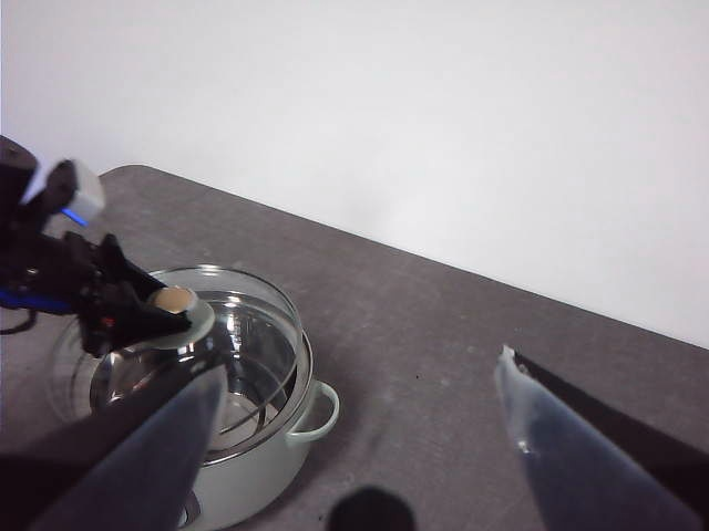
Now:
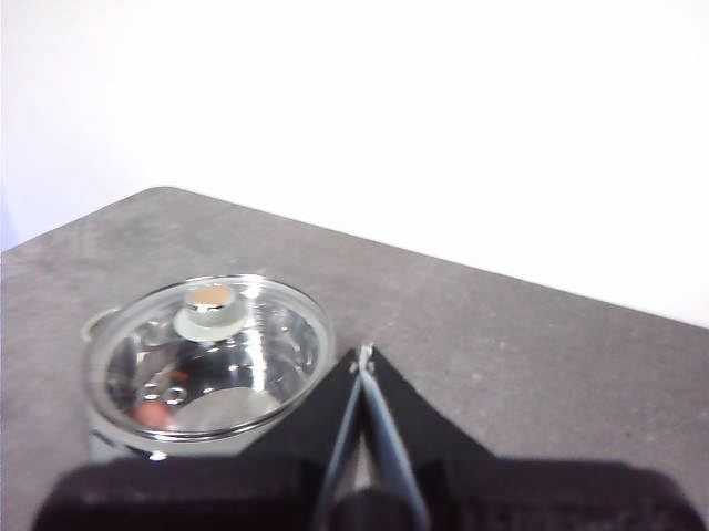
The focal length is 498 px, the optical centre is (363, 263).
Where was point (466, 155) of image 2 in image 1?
[445, 158]
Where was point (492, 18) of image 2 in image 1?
[478, 26]
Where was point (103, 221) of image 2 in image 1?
hidden
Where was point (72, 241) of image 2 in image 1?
hidden
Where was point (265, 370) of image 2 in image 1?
[241, 377]
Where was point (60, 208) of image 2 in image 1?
hidden
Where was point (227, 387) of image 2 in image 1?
hidden
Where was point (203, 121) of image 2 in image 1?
[177, 102]
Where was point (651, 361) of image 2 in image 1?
[608, 368]
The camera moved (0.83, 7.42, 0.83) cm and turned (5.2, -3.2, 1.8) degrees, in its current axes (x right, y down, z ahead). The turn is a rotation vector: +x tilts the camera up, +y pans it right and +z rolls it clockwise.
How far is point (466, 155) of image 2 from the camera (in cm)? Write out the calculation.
Match in image 1: (445, 158)
Lens distortion: small
Without the rotation = (445, 158) rotated by (-5.2, 3.2, -1.8) degrees = (470, 201)
Parallax in y = 201 - 155 = 46 px
Pixels from centre = 201 - 263 = -62 px
Depth = (focal length × move down - pixels from centre × move ahead) / parallax = (498 × 7.42 - (-62) × 0.83) / 46 = (3695.16 - (-51.46)) / 46 = 3746.62 / 46 = 81.4 cm
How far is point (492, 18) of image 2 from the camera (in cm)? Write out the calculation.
Match in image 1: (478, 26)
Lens distortion: small
Without the rotation = (478, 26) rotated by (-5.2, 3.2, -1.8) degrees = (496, 73)
Parallax in y = 73 - 18 = 55 px
Pixels from centre = 73 - 263 = -190 px
Depth = (focal length × move down - pixels from centre × move ahead) / parallax = (498 × 7.42 - (-190) × 0.83) / 55 = (3695.16 - (-157.7)) / 55 = 3852.86 / 55 = 70.1 cm
